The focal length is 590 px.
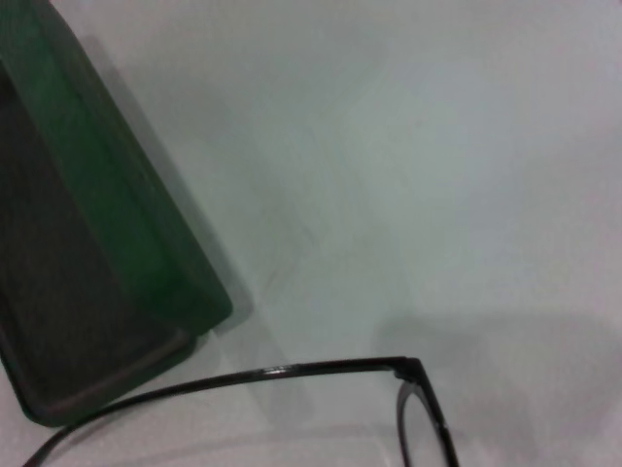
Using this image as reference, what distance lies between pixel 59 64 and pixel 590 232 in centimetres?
24.6

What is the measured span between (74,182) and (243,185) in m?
0.103

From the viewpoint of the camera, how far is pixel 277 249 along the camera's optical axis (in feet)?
0.909

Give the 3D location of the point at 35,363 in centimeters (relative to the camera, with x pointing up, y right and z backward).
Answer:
(-5.2, -11.4, -24.0)

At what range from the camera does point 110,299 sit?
0.254m

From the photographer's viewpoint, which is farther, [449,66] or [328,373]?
[449,66]

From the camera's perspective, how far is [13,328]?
9.67 inches

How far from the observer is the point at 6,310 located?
0.816ft

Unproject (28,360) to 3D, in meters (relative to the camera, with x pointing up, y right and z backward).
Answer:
(-0.051, -0.117, -0.240)

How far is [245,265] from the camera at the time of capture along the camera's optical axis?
0.891 feet

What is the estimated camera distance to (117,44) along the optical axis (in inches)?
12.46

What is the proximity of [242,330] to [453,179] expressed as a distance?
13.3cm

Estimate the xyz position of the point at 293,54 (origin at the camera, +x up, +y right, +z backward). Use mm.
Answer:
(101, -14, -330)

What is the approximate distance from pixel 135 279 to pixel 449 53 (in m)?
0.235

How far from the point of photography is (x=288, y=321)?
26.3 cm

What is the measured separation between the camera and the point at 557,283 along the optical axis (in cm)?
28.1

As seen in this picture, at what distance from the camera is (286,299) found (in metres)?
0.267

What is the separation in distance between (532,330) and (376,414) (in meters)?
0.084

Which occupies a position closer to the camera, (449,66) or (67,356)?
(67,356)

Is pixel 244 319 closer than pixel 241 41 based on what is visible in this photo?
Yes

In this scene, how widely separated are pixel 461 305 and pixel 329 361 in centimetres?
6.9
